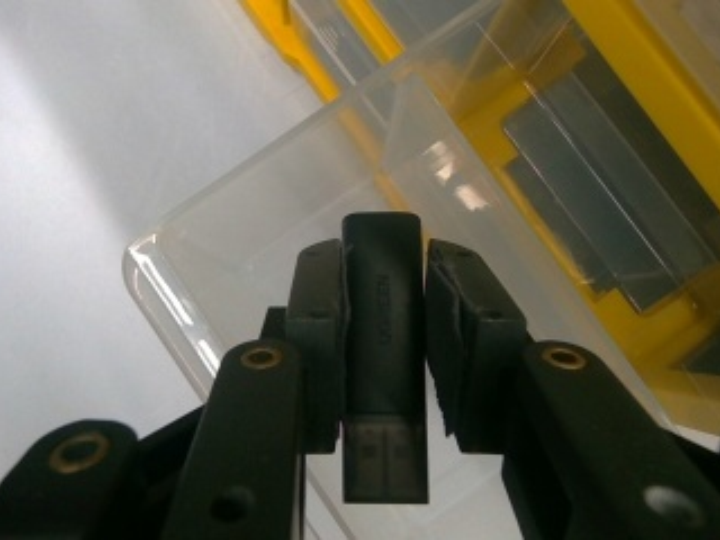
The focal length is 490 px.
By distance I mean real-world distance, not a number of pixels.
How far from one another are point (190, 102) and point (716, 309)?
0.293 m

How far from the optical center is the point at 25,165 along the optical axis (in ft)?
0.961

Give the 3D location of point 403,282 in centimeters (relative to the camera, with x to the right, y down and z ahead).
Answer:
(0.9, 0.3, 10.3)

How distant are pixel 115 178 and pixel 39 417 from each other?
148mm

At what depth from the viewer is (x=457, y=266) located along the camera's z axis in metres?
0.093

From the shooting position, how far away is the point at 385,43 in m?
0.190

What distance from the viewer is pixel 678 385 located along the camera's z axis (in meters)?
0.156

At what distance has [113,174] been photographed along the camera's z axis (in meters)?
0.297

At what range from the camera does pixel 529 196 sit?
190 millimetres

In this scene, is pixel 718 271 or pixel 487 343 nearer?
pixel 487 343

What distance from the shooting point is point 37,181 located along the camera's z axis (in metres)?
0.293

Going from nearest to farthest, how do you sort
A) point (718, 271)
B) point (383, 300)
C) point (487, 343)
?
point (487, 343), point (383, 300), point (718, 271)

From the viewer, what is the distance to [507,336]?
0.249ft

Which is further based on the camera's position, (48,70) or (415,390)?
(48,70)

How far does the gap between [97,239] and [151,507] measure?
271mm

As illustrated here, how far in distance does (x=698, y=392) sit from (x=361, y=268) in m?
0.114

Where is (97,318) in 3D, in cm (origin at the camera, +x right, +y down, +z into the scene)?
(-15.7, 2.9, 28.7)

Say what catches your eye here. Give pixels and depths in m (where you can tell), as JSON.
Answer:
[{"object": "clear drawer", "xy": [208, 271]}, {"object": "black USB stick", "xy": [383, 347], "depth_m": 0.097}, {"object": "organizer", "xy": [680, 145], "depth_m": 0.100}]
